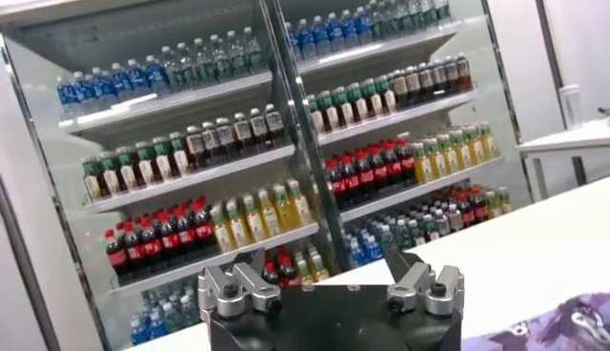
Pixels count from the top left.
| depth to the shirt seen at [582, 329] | 0.290 meters |
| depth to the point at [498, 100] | 1.485 meters |
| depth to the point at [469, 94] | 1.547 meters |
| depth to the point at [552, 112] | 2.281 meters |
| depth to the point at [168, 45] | 1.495 meters |
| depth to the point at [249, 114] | 1.601 meters |
